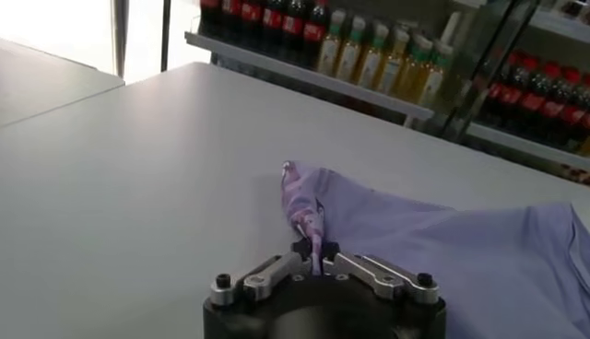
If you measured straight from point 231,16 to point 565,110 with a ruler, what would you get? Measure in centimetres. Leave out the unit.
114.0

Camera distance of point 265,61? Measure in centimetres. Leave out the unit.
103.1

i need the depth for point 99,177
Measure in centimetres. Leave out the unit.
24.5

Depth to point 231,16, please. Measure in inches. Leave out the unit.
39.4

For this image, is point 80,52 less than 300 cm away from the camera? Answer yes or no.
yes

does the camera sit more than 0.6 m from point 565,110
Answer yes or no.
yes

